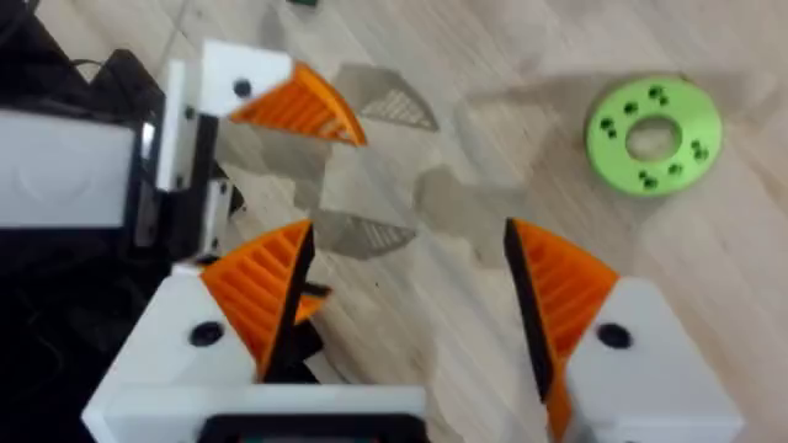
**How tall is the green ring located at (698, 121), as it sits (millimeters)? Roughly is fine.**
21 millimetres

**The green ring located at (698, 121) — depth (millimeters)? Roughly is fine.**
324 millimetres

